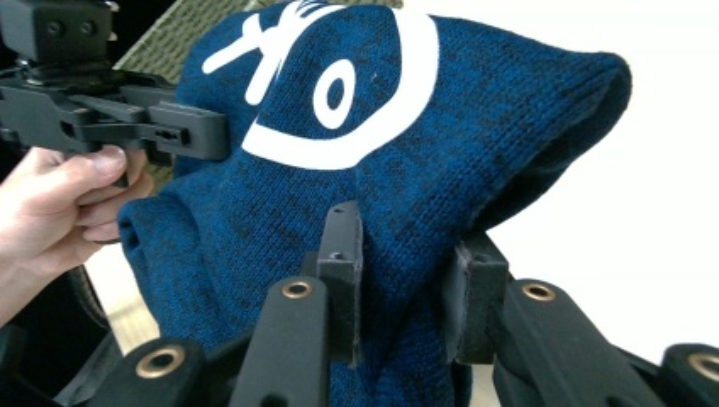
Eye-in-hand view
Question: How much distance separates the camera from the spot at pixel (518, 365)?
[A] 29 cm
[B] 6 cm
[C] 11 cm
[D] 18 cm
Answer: B

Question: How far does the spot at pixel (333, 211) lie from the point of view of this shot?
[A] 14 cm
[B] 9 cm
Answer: B

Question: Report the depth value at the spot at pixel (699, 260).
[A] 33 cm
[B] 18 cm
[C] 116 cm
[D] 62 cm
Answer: B

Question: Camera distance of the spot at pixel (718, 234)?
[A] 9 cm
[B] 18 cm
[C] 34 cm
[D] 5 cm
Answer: B

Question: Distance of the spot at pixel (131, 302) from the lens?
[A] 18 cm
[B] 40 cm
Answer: B

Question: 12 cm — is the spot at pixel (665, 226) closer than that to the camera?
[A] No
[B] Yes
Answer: A

